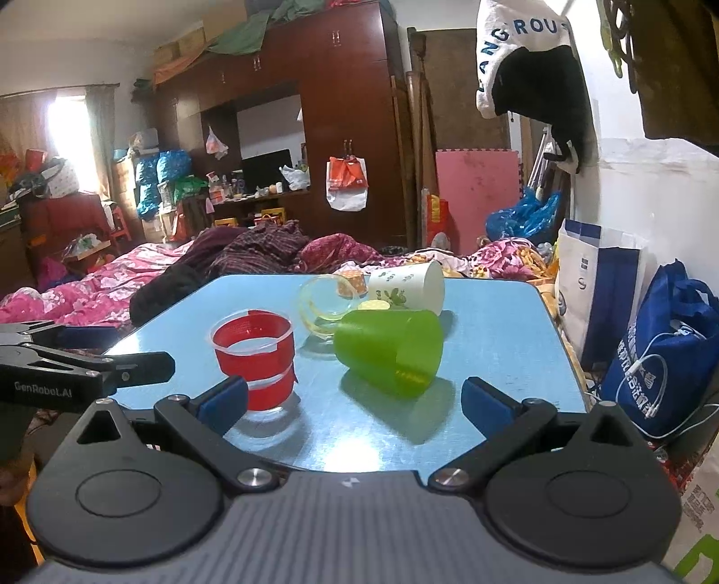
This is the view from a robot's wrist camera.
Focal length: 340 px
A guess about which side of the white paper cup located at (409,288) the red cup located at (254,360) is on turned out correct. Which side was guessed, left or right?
Left.
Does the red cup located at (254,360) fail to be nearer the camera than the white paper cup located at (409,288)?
No.
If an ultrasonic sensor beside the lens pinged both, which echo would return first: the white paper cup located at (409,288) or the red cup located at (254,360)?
The red cup.
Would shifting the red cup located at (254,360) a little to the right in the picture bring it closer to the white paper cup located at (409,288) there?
Yes.
